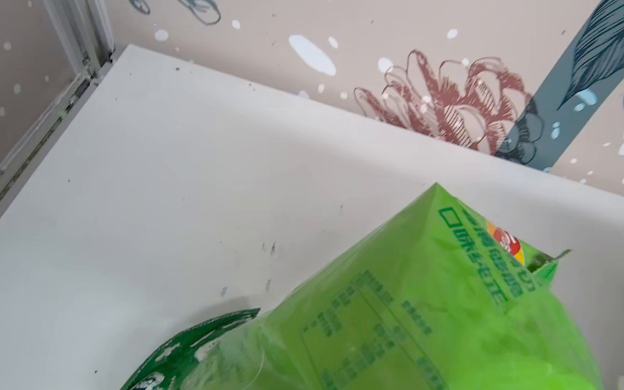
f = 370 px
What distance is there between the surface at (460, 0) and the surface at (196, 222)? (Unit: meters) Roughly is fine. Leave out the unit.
0.35
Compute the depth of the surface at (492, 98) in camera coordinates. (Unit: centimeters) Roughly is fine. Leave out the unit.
47
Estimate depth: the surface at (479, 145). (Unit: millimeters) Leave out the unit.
520
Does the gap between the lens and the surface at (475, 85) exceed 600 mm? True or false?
False.
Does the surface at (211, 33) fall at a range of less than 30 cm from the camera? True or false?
False.
